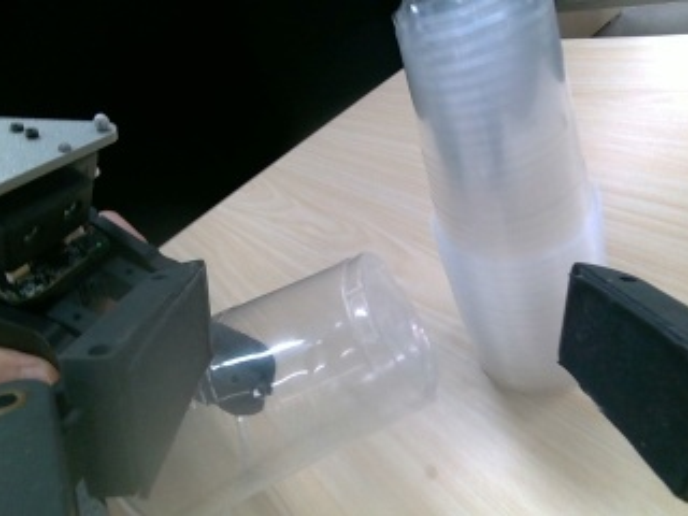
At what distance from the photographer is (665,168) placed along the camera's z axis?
314 millimetres

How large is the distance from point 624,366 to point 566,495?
0.491 feet

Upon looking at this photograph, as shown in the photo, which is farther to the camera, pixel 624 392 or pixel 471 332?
pixel 471 332

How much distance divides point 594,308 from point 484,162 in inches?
3.31

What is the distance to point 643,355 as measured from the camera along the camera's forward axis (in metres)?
0.077

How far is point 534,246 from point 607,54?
390 millimetres

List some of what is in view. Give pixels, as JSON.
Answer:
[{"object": "cup", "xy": [340, 355]}]

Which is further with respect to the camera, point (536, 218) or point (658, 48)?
point (658, 48)

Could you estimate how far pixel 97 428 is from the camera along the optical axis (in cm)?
6.5

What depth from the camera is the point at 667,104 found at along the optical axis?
14.38 inches

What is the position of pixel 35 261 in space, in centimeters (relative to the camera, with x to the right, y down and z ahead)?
(-12.8, 0.1, 19.2)

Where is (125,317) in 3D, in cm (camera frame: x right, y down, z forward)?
(-3.5, 0.9, 7.4)

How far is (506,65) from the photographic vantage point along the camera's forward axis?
144 millimetres

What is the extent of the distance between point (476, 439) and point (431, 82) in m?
0.170

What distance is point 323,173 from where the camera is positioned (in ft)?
1.673

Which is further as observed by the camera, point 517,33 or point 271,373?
point 271,373

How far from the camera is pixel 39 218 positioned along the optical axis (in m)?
0.178

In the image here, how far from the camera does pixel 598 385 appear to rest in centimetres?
8.9
